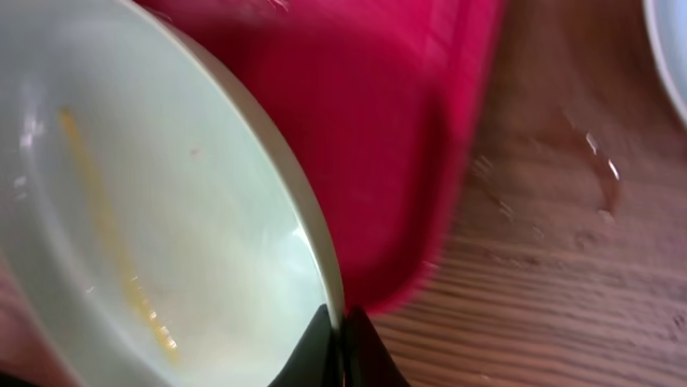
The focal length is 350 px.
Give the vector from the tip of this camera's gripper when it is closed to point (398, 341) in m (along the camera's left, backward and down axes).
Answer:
(-0.029, -0.078, 0.039)

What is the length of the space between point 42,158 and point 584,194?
201 mm

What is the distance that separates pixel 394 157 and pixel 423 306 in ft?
0.239

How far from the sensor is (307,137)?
14.8cm

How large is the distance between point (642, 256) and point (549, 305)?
0.038 metres

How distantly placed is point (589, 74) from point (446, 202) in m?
0.064

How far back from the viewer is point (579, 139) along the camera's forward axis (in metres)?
0.120

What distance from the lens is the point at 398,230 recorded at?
15.1cm

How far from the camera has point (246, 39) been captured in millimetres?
140

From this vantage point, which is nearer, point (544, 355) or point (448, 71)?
point (448, 71)

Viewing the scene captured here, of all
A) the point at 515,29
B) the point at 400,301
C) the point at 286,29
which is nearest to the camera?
the point at 515,29

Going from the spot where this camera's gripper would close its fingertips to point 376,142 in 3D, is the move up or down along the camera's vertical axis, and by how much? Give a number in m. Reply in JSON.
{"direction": "up", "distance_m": 0.055}

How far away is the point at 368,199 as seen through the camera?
5.90 inches

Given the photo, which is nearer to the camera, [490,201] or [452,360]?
[490,201]

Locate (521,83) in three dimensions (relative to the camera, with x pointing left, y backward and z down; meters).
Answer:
(-0.062, -0.119, -0.037)

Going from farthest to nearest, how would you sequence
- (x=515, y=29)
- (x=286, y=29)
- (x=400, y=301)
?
(x=400, y=301)
(x=286, y=29)
(x=515, y=29)

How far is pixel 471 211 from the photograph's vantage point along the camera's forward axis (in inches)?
5.49

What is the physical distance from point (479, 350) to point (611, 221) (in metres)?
0.080

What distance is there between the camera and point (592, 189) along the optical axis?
0.124 meters

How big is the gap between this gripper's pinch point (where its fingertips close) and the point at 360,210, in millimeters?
65

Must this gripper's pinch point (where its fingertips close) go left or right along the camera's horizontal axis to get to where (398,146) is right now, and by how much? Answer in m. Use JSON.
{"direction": "right", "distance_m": 0.023}

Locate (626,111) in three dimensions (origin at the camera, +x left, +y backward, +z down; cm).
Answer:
(-9.4, -11.3, -2.6)

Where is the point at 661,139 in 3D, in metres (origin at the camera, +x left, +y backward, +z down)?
(-0.105, -0.113, -0.017)

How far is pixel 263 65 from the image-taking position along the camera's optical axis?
142mm

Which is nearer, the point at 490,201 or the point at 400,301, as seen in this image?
the point at 490,201

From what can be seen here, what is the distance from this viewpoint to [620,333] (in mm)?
140

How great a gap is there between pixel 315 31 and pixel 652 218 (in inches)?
5.48
